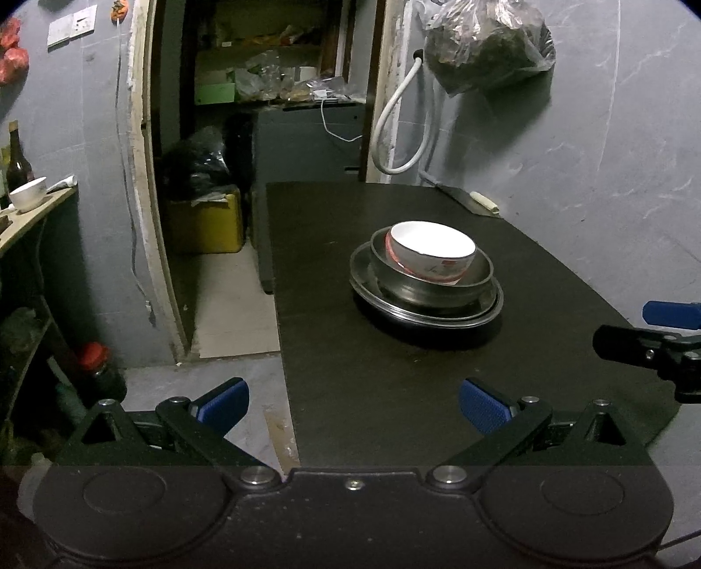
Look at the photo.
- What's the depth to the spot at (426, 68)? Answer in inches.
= 29.7
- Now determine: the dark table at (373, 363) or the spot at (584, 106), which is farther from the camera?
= spot at (584, 106)
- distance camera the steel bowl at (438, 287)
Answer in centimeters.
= 27.2
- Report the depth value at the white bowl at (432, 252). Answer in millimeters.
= 284
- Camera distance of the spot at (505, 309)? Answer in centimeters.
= 35.6
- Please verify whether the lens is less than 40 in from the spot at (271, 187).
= Yes
